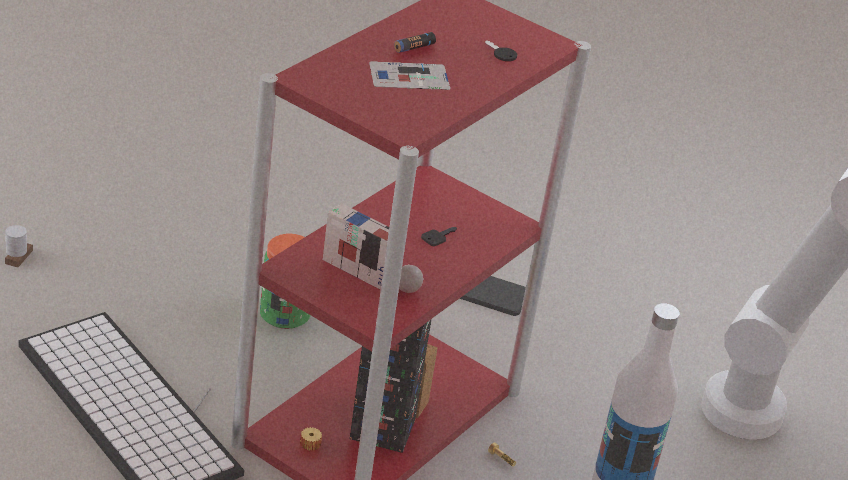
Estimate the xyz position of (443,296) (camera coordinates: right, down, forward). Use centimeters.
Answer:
(2.3, 6.7, 203.5)

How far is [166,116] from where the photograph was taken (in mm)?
2799

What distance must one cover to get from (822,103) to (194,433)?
146.1 centimetres

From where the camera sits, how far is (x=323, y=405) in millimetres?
2248

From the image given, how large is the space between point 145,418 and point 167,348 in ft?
0.537

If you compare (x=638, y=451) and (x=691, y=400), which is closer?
(x=638, y=451)

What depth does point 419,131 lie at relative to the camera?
1827 millimetres

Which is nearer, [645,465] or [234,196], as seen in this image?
[645,465]

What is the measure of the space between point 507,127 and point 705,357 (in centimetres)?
62.9

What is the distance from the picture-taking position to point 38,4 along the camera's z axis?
3.044 m

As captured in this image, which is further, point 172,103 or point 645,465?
point 172,103

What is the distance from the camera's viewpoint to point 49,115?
275.8cm

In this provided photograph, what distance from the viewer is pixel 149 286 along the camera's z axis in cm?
243.3

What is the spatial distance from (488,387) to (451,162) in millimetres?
577

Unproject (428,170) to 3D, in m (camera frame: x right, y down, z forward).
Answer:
(0.006, -0.091, 2.251)

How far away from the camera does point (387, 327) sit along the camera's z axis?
1920 mm

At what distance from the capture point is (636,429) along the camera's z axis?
209.3 cm
